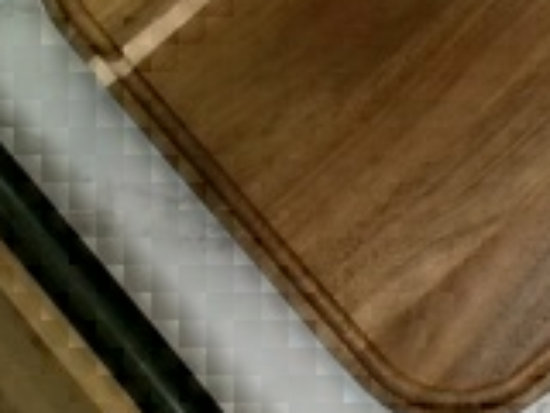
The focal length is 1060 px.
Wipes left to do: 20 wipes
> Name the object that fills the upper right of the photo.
It is a wooden board with rounded corners and a groove along its edge, like a cutting board.
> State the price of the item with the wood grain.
Can't tell from the photo.
> If I'm looking through this camera, how far away is the point at (x=56, y=266)? No need to be exact. Answer in a sentence.
That's 0.40 meters.
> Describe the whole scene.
A brown wooden board with a groove near its edge and a pale stripe across it lies on a light grey surface. To the lower left, a black diagonal band runs beside a tan and brown area. The picture is blurry and blocky.
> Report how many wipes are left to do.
There are 20 wipes left to do.
> distance from camera to the surface at (x=91, y=191)? No need to be exact. Answer in a sentence.
I'd estimate 0.50 meters.
